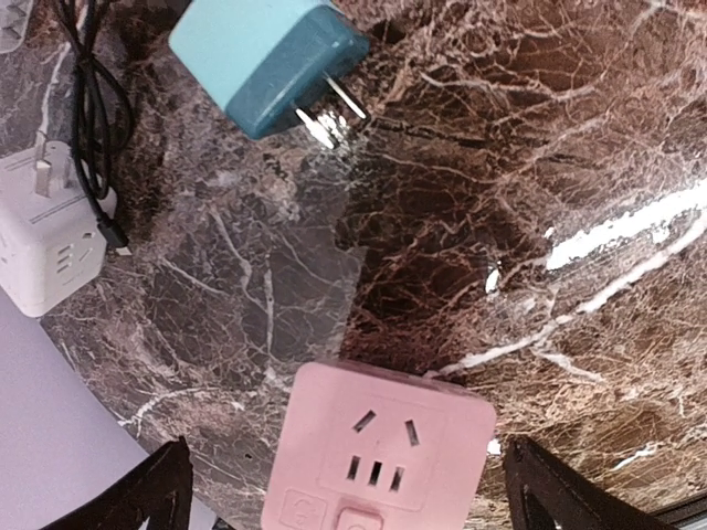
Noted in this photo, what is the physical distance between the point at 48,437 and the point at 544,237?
0.41 m

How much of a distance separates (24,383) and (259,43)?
1.192ft

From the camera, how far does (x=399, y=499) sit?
0.09m

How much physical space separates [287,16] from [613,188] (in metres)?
0.11

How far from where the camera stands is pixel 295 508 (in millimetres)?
95

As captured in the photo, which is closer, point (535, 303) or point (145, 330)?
point (535, 303)

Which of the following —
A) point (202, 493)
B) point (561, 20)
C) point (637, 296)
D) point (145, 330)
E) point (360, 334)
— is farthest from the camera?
point (202, 493)

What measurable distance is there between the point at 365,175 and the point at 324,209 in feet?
0.06

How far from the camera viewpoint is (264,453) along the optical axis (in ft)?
0.73

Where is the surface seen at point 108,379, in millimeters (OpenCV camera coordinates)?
(-186, 89, 252)

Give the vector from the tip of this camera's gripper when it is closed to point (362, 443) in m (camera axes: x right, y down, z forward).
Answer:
(0.003, -0.005, 0.005)

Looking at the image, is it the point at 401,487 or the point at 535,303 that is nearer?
the point at 401,487

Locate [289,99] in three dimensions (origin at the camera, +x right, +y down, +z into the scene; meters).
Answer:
(-0.014, -0.043, 0.090)

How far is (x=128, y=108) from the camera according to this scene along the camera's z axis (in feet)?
0.43

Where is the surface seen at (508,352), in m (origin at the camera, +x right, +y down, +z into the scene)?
(0.064, 0.034, 0.136)

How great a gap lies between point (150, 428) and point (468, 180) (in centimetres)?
30.1

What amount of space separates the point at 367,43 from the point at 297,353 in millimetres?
129

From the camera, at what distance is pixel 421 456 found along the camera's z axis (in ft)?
0.31

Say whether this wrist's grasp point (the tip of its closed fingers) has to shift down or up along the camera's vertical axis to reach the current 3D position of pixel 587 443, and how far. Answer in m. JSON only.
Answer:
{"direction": "down", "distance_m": 0.033}

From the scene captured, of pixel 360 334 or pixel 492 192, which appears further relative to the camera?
pixel 360 334

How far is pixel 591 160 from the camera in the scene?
9.6 centimetres

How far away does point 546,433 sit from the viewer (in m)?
0.15

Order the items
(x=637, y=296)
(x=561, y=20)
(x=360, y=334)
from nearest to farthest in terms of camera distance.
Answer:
(x=561, y=20) < (x=637, y=296) < (x=360, y=334)

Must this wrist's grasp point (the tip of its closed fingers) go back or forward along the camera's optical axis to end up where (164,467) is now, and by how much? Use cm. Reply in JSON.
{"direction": "back", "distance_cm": 1.7}

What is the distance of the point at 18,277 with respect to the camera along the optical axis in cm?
12.2

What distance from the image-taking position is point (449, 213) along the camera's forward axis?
0.388 ft

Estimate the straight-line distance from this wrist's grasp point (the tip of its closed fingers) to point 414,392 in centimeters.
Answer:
2.7
